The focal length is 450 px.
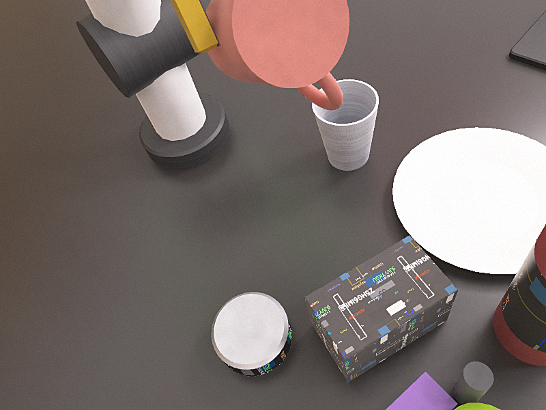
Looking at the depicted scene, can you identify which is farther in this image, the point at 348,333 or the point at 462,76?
the point at 462,76

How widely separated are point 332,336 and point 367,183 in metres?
0.25

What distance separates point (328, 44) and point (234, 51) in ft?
0.17

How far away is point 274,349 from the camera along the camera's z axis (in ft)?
1.53

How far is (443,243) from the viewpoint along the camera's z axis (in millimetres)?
523

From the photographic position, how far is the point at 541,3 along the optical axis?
2.456 ft

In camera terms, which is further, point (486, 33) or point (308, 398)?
point (486, 33)

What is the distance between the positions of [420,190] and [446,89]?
20.1 cm

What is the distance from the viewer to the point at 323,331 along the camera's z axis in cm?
44.3

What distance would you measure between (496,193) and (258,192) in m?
0.30

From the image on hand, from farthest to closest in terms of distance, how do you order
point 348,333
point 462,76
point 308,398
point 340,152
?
point 462,76 → point 340,152 → point 308,398 → point 348,333

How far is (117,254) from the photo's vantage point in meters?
0.61

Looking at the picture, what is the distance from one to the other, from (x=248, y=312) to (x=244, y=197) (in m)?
0.19

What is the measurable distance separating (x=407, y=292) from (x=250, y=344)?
0.557ft

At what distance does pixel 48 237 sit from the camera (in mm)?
651

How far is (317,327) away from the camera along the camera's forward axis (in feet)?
1.54

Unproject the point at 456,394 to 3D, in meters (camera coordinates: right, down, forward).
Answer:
(0.176, 0.181, 0.432)

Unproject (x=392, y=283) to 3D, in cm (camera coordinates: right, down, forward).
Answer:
(11.5, 7.5, 43.5)

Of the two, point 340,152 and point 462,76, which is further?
point 462,76

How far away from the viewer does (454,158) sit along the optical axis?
59.5 centimetres

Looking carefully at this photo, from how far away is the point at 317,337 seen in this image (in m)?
0.50

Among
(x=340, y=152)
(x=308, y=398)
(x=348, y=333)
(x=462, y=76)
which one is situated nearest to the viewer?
(x=348, y=333)

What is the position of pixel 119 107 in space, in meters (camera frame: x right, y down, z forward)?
(-0.269, -0.170, 0.790)
